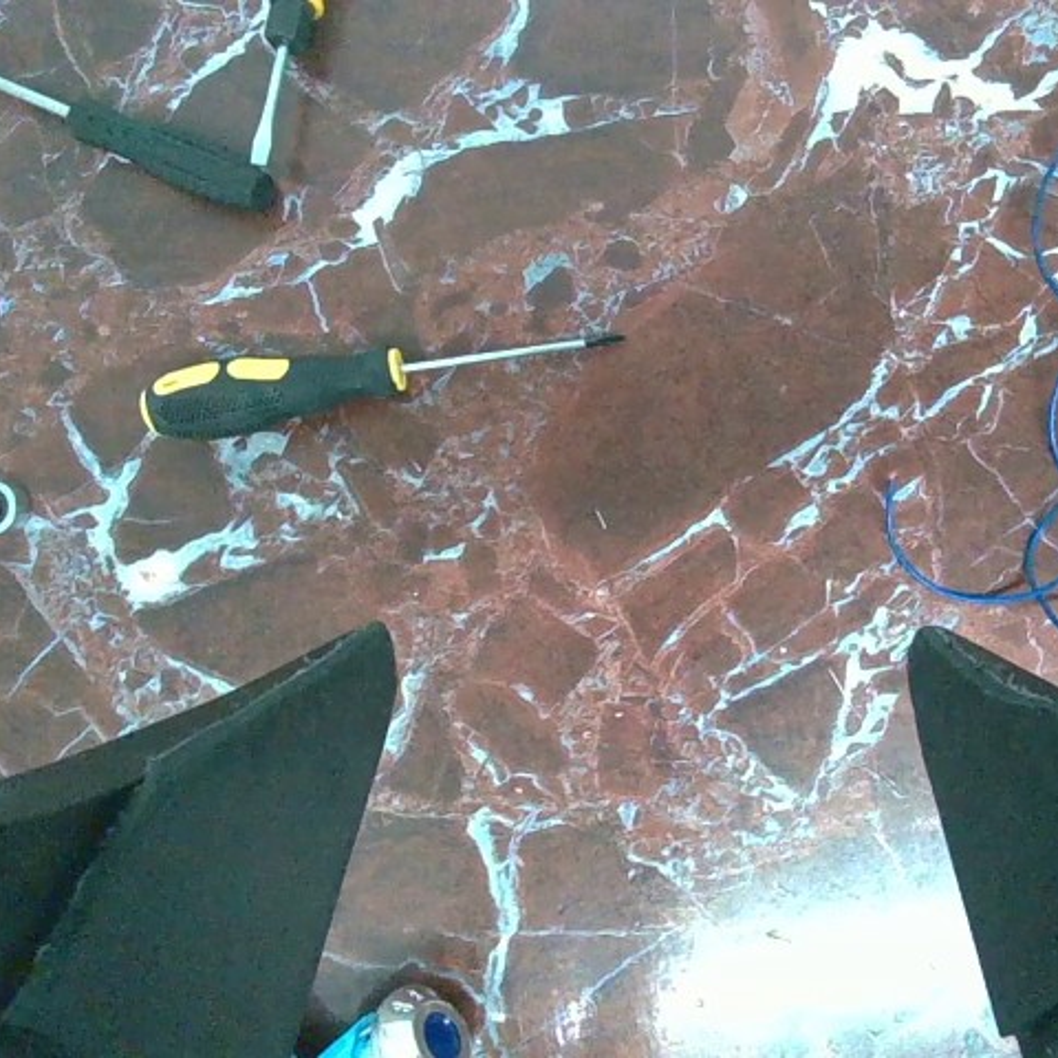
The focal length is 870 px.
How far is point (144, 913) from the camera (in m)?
0.082
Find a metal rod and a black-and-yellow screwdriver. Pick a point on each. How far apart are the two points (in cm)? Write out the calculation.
Metal rod: pixel (56, 109), depth ≈ 30.0 cm
Black-and-yellow screwdriver: pixel (245, 395), depth ≈ 27.6 cm
Gap in the image plane ≈ 13.2 cm
Depth gap = 30.0 − 27.6 = 2.4 cm
Straight-line distance = √(gap in the image plane² + depth gap²) = √(13.2² + 2.4²) = 13.4 cm
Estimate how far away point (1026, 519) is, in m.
0.283
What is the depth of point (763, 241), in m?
0.293
